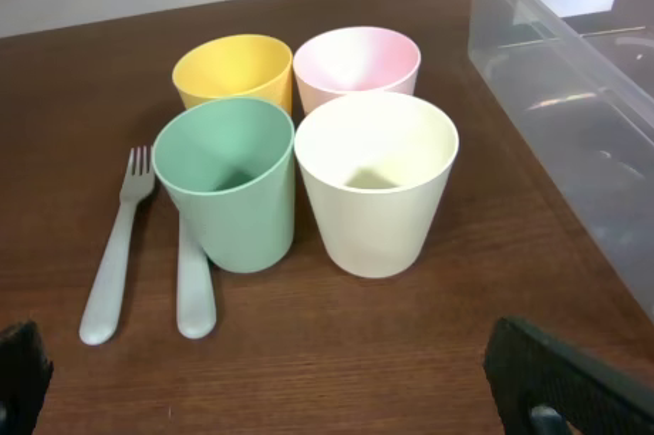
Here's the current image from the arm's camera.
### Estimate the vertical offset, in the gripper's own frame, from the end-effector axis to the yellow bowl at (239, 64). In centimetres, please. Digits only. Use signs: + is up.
+0.1

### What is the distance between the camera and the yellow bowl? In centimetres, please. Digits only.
33.0

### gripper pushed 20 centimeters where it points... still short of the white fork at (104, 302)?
No.

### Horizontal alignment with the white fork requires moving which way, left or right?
left

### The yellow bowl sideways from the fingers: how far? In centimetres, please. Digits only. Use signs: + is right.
-2.3

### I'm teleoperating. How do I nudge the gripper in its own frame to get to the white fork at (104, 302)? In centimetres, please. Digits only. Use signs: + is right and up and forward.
[-9.8, -11.2, +14.1]

